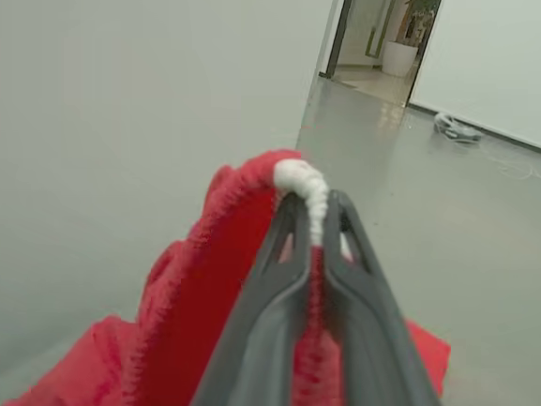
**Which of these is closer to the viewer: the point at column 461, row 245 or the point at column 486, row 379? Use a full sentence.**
Of the point at column 461, row 245 and the point at column 486, row 379, nearest the camera position is the point at column 486, row 379.

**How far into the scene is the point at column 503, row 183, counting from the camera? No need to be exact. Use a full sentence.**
Relative to the camera, the point at column 503, row 183 sits at a depth of 2.6m.

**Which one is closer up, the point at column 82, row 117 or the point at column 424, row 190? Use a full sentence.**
From the camera's viewpoint, the closer of the point at column 82, row 117 and the point at column 424, row 190 is the point at column 82, row 117.

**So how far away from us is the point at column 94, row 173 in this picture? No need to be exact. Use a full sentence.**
The distance between the lens and the point at column 94, row 173 is 0.7m.

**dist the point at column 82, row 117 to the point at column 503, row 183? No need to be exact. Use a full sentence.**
Taking depth into account, the point at column 82, row 117 and the point at column 503, row 183 are 2.5m apart.

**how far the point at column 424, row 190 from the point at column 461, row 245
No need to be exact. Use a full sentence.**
The distance of the point at column 424, row 190 from the point at column 461, row 245 is about 0.5m.

